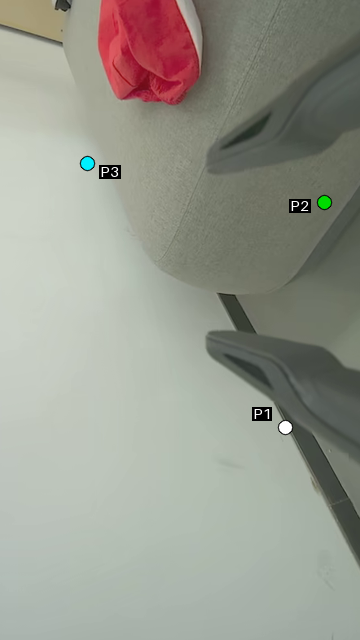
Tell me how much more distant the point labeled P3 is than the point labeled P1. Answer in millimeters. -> 351
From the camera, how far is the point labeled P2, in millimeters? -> 531
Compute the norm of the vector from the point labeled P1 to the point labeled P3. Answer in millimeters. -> 920
